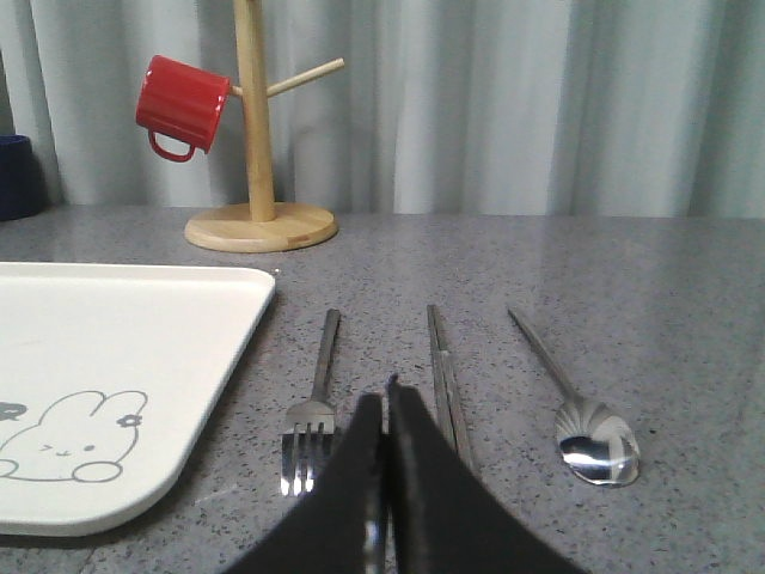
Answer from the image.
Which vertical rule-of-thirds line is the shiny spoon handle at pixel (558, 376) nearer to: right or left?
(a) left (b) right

b

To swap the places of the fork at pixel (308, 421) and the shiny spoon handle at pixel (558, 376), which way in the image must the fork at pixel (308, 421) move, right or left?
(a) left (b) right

b

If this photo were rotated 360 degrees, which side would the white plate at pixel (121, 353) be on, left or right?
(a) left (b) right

a

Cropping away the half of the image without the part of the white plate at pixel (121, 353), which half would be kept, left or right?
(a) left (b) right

a

